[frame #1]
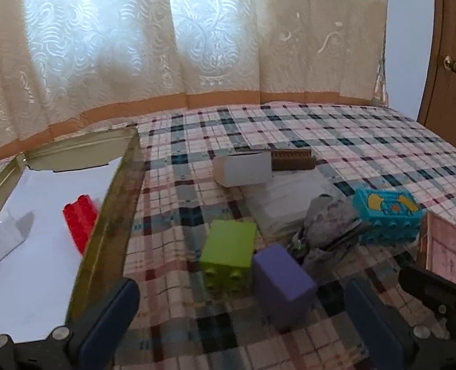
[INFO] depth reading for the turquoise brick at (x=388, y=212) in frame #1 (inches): 6.8
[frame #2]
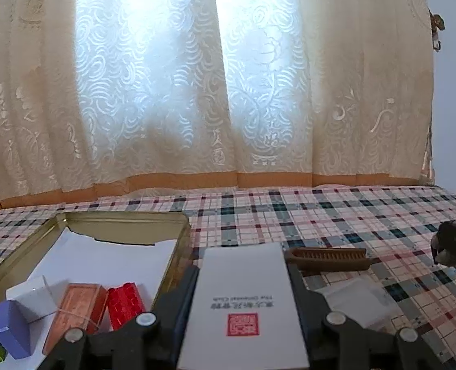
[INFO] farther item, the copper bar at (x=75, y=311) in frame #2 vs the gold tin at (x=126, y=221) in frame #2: gold tin
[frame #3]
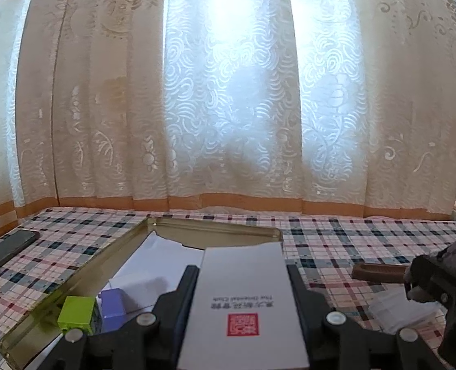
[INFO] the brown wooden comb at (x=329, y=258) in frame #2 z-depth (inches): 9.6
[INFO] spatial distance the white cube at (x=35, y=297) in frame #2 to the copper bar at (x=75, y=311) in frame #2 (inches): 2.3
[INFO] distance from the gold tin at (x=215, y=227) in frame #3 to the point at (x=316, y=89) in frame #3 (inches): 12.7
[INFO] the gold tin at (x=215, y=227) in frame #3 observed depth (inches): 13.6
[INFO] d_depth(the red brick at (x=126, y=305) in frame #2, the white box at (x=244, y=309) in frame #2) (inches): 3.6
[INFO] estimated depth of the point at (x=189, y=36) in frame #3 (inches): 16.6
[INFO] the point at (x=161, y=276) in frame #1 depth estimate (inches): 6.6
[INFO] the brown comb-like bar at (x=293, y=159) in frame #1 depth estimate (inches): 10.9
